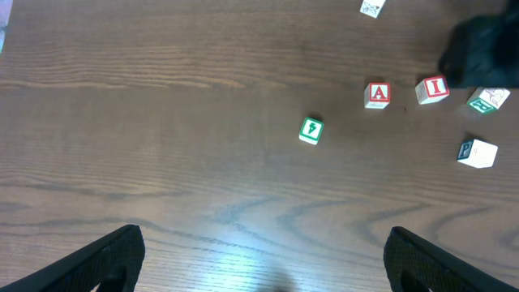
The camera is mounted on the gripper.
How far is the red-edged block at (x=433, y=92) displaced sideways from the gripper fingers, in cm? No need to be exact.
25 cm right
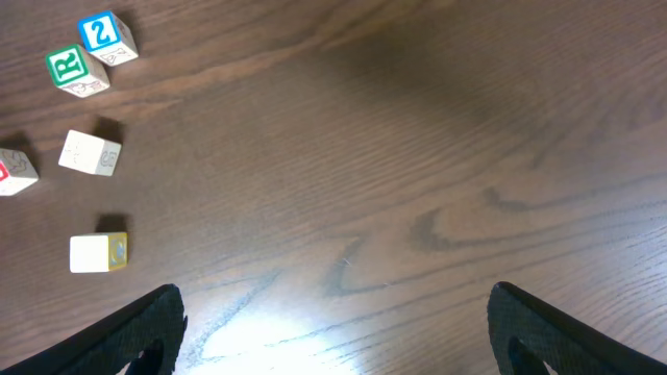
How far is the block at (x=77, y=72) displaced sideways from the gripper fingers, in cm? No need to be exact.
21 cm left
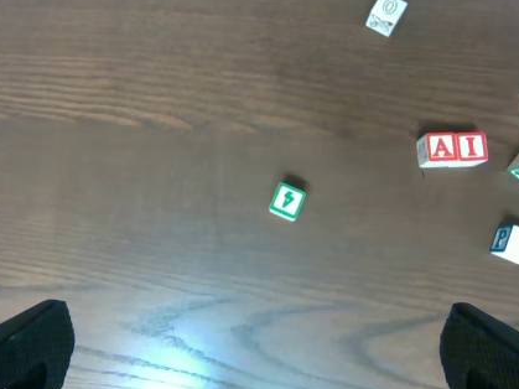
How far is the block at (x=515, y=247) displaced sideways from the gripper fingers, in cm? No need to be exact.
26 cm right
